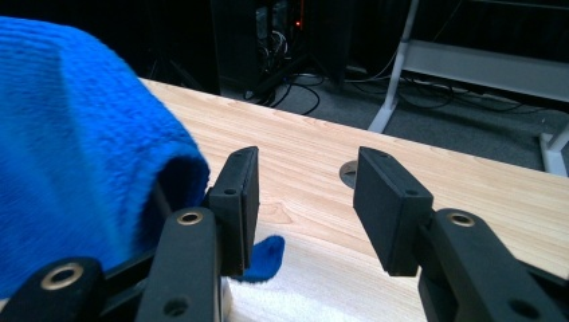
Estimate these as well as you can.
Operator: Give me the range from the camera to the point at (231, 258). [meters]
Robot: about 0.077 m
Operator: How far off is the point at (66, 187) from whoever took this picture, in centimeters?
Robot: about 13.5 cm
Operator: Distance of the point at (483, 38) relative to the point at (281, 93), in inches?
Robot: about 44.0 in
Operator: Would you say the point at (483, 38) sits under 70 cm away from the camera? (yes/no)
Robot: no
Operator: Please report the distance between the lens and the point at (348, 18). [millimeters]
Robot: about 1323 mm
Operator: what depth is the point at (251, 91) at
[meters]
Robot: about 1.620 m
